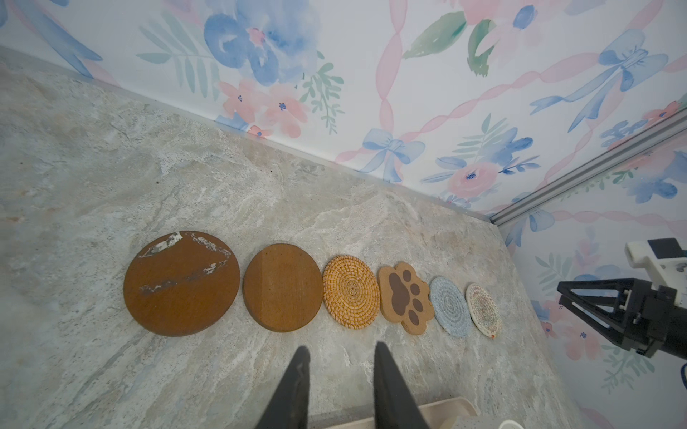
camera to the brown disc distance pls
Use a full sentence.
The distance from the camera to the brown disc comes out to 26 centimetres.
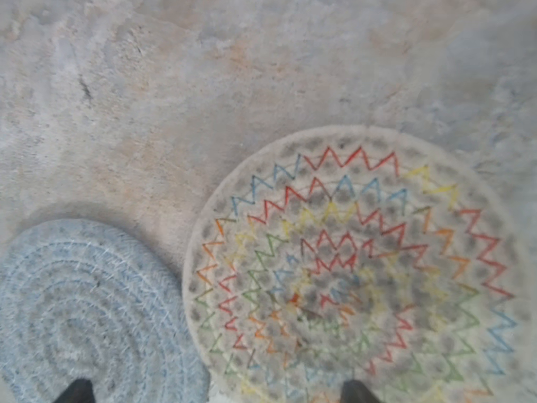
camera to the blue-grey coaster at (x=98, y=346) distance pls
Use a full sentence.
The distance from the camera to the blue-grey coaster comes out to 15 centimetres.
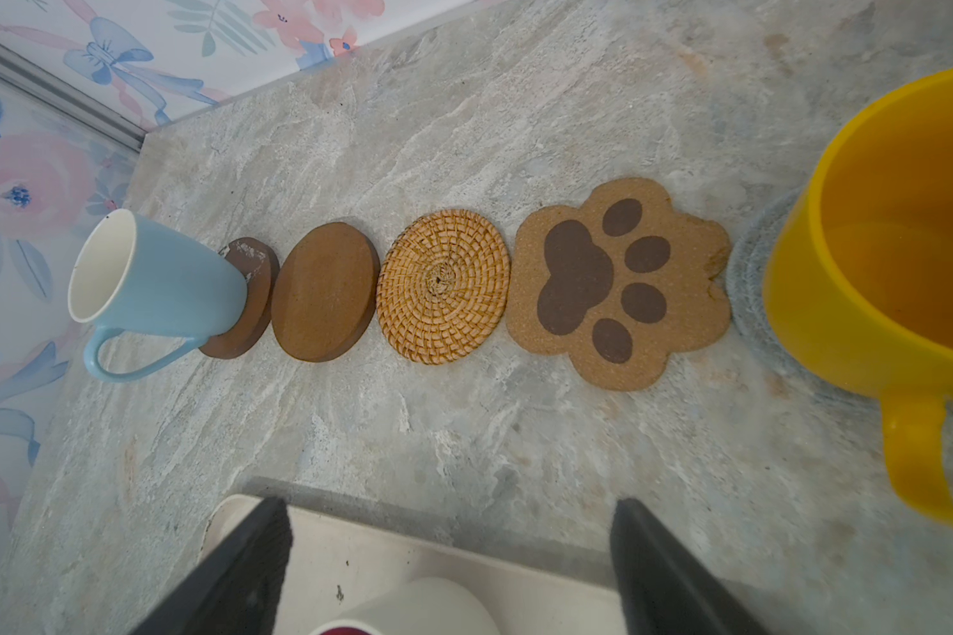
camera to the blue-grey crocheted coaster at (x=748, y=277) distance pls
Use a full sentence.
The distance from the camera to the blue-grey crocheted coaster comes out to 22 centimetres.
